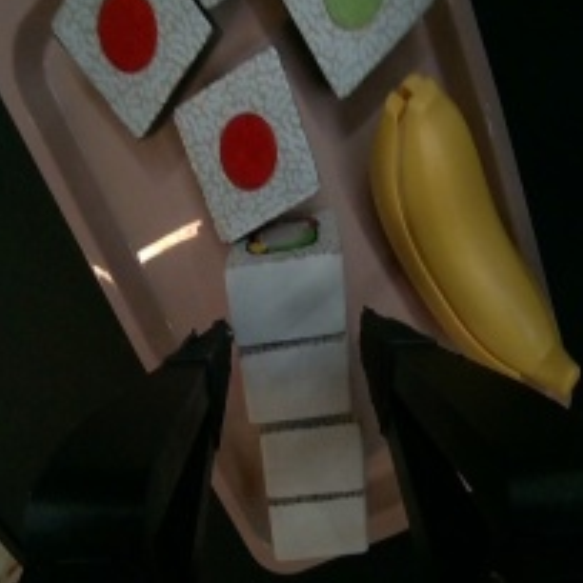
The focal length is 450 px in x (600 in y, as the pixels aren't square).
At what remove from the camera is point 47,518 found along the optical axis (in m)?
0.069

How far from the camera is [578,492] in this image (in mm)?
73

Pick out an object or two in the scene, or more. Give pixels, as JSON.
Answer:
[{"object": "banana", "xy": [475, 235]}, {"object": "tray", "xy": [78, 138]}, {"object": "white segmented block", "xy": [295, 407]}]

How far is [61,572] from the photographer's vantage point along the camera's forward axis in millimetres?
69

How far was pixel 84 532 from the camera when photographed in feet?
0.226
